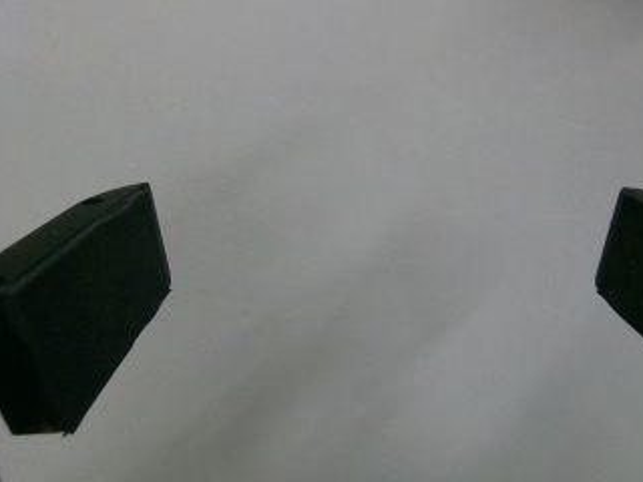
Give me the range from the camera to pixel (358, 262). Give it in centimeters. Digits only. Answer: 17.4
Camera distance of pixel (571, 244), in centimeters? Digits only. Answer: 18.0
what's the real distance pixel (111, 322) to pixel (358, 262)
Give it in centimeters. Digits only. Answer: 11.1
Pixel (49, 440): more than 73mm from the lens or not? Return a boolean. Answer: True
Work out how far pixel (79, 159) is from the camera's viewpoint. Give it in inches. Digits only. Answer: 7.6
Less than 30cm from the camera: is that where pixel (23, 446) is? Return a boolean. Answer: True
